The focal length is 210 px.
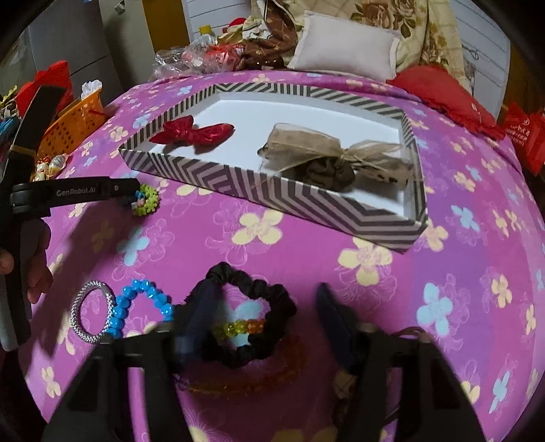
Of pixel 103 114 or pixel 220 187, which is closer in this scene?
pixel 220 187

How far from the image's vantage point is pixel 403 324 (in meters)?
0.10

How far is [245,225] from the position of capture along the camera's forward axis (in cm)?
16.1

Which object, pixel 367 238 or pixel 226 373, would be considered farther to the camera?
pixel 367 238

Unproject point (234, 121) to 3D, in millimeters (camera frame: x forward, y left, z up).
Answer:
(268, 42, 161)

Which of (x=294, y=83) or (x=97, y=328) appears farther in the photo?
(x=294, y=83)

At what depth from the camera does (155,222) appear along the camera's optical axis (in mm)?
173

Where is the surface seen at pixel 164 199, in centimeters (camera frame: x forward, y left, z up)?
(19.0, 9.8, 3.3)

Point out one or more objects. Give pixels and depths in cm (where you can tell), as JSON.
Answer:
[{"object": "beige leopard bow", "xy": [327, 160], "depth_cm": 14.0}, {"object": "orange basket", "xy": [75, 122]}, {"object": "silver ring bracelet", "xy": [85, 313]}, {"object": "multicoloured bead bracelet", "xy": [146, 201]}, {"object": "striped tray", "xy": [307, 204], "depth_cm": 14.0}, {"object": "red bow", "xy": [194, 133], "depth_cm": 22.5}]

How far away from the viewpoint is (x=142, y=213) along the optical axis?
176 millimetres

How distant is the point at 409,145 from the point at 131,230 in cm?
29.8

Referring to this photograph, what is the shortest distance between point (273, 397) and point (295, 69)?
0.89 m

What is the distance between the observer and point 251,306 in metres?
0.12

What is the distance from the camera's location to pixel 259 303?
0.411 feet

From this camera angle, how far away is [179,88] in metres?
0.49

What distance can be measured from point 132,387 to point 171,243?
0.389 feet

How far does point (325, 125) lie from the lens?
0.789 feet

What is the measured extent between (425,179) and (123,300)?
0.31m
